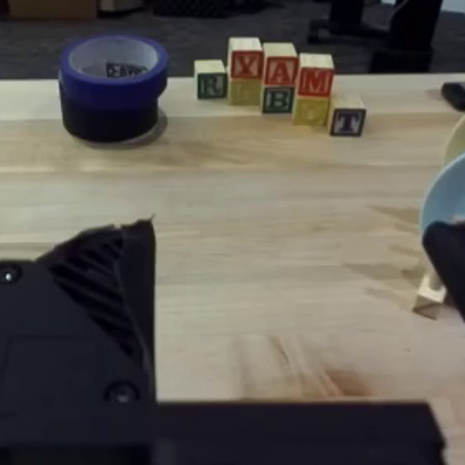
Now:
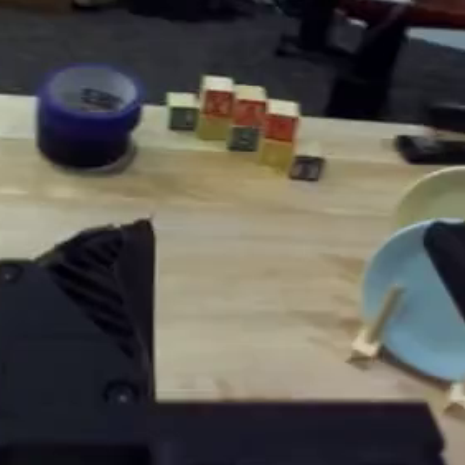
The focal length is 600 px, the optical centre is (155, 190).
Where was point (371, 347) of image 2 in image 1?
[438, 293]
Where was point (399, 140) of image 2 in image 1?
[445, 88]
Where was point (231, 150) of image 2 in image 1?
[266, 113]
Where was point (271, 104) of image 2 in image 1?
[302, 58]
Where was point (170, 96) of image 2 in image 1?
[197, 65]
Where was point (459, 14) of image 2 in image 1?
out of view
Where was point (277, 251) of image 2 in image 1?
[323, 206]
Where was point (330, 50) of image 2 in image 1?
[365, 32]
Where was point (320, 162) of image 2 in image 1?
[362, 114]
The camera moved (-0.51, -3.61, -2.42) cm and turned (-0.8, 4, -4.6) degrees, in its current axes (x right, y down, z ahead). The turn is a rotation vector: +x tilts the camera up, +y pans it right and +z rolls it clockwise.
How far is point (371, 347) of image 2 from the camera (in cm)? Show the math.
In image 1: (438, 293)
Lens distortion: small
Without the rotation = (438, 293) rotated by (0.8, -4, 4.6) degrees = (379, 302)
Disparity in y = 302 - 347 = -45 px
Pixels from centre = 302 - 190 = 112 px
Depth = (focal length × move down - pixels from centre × move ahead) / disparity = (600 × (-3.61) - 112 × (-2.42)) / (-45) = (-2166 - (-271.04)) / (-45) = -1894.96 / (-45) = 42.1 cm
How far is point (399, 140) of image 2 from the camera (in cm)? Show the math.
In image 1: (445, 88)
Lens distortion: small
Without the rotation = (445, 88) rotated by (0.8, -4, 4.6) degrees = (403, 104)
Disparity in y = 104 - 140 = -36 px
Pixels from centre = 104 - 190 = -86 px
Depth = (focal length × move down - pixels from centre × move ahead) / disparity = (600 × (-3.61) - (-86) × (-2.42)) / (-36) = (-2166 - 208.12) / (-36) = -2374.12 / (-36) = 65.9 cm
